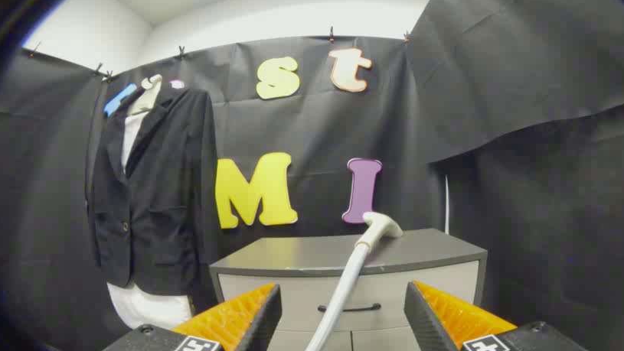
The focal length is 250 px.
(1) Find which of the surface at (x=468, y=51) and the surface at (x=508, y=82) lies farther from the camera.
A. the surface at (x=508, y=82)
B. the surface at (x=468, y=51)
Solution: B. the surface at (x=468, y=51)
(2) Estimate the real-world distance between the surface at (x=468, y=51) and the surface at (x=393, y=30).
A. 14.6 in
B. 28.6 in
C. 7.4 in
D. 3.8 in
Solution: B. 28.6 in
(3) If I drew a straight line from the surface at (x=271, y=40) to the surface at (x=400, y=271), how long would it be?
A. 50.0 in
B. 25.5 in
C. 13.0 in
D. 98.2 in
Solution: A. 50.0 in
(4) How far away does the surface at (x=271, y=40) sit from the point where this was shot?
A. 42.5 in
B. 88.0 in
C. 182.2 in
Solution: A. 42.5 in
(5) How far into the scene is the surface at (x=301, y=34), counting from the camera?
A. 91.8 in
B. 21.7 in
C. 44.7 in
D. 10.6 in
Solution: C. 44.7 in
(6) Not the pixel distance, the real one: how far is the surface at (x=301, y=34) from the surface at (x=508, y=82)?
A. 115.0 in
B. 187.7 in
C. 70.5 in
D. 43.2 in
Solution: D. 43.2 in
